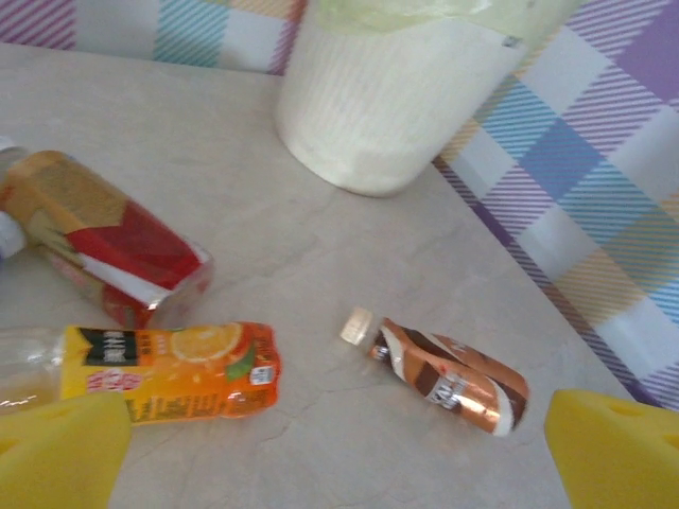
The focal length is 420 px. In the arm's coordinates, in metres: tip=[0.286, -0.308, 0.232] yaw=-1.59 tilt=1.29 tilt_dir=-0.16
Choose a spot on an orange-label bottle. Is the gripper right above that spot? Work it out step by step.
Orange-label bottle: at (174, 372)
Where the gripper would land: below the picture
Offset right in the picture ~ -0.027 m
Offset up in the picture ~ 0.080 m
Picture right, in the arm's axes = (cos(yaw), sin(yaw)) = (cos(-1.59), sin(-1.59)) = (-0.019, -1.000)
Picture up, in the arm's axes = (-sin(yaw), cos(yaw)) = (1.000, -0.019)
Move = offset right * picture right + offset up * picture up = -0.027 * (-0.019, -1.000) + 0.080 * (1.000, -0.019) = (0.081, 0.025) m
Goal = tip + move = (0.286, -0.308) + (0.081, 0.025) = (0.367, -0.283) m
Distance to move = sqrt(0.081**2 + 0.025**2) = 0.085 m
Lined up (within 0.02 m)? 0.085 >= 0.02, so no
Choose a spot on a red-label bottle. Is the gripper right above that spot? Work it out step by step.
Red-label bottle: at (106, 249)
Where the gripper would land: below the picture
Offset right in the picture ~ -0.089 m
Offset up in the picture ~ 0.146 m
Picture right, in the arm's axes = (cos(yaw), sin(yaw)) = (cos(-1.59), sin(-1.59)) = (-0.019, -1.000)
Picture up, in the arm's axes = (-sin(yaw), cos(yaw)) = (1.000, -0.019)
Move = offset right * picture right + offset up * picture up = -0.089 * (-0.019, -1.000) + 0.146 * (1.000, -0.019) = (0.148, 0.086) m
Goal = tip + move = (0.286, -0.308) + (0.148, 0.086) = (0.434, -0.222) m
Distance to move = sqrt(0.148**2 + 0.086**2) = 0.171 m
Lined up (within 0.02 m)? 0.171 >= 0.02, so no
